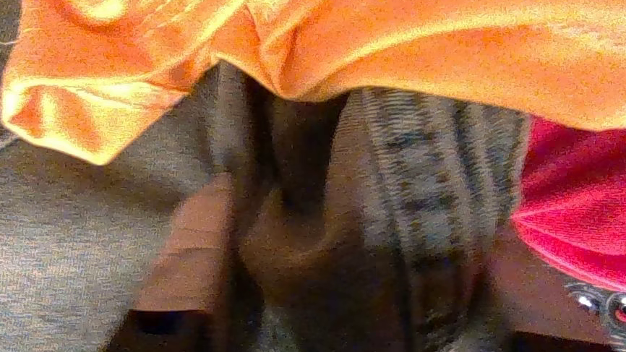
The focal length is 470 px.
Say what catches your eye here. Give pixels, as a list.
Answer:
- orange cloth [410,32]

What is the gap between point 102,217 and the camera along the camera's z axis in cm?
13.8

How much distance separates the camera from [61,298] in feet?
0.46

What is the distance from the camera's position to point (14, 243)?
0.14 m

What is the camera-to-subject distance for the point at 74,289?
0.14 metres

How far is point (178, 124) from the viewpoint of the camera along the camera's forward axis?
13.3 cm

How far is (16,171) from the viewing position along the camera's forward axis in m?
0.14

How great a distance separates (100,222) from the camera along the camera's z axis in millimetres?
138

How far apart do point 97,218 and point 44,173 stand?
0.067 feet

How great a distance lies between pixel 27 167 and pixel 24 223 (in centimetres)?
1.7

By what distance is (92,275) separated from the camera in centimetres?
13.9

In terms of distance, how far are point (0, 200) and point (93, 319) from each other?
4.5 cm

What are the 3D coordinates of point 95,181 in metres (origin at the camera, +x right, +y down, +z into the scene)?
(-0.065, 0.002, 0.137)

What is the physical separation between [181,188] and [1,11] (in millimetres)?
70

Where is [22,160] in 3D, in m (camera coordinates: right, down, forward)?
(-0.087, -0.005, 0.136)
